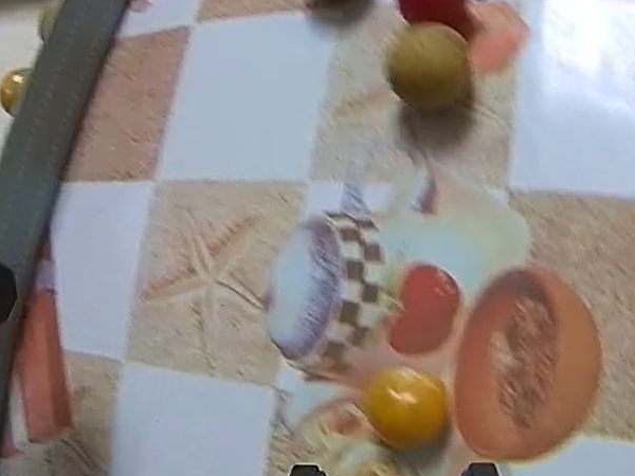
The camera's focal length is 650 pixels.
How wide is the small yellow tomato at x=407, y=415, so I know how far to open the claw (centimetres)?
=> about 2.2 cm
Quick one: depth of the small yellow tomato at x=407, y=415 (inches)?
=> about 6.6 in
